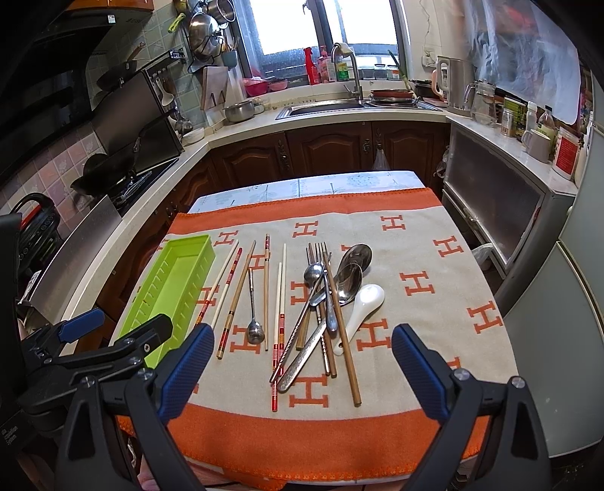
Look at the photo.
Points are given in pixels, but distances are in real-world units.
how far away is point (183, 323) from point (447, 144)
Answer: Straight-line distance, point (447, 144) to point (183, 323): 47.5 in.
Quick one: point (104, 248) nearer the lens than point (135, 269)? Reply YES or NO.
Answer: YES.
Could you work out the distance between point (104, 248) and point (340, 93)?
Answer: The distance from point (104, 248) to point (340, 93) is 56.3 in.
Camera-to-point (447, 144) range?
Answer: From where the picture was taken, point (447, 144) is about 33.1 in away.
